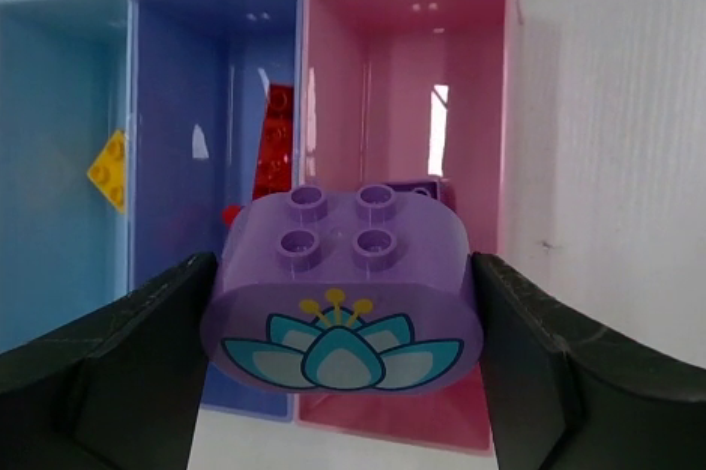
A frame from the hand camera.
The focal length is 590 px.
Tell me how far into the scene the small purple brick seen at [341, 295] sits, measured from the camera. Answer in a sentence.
From where the picture was taken, the small purple brick seen at [341, 295] is about 120 mm away.
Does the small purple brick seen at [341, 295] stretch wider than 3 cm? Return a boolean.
True
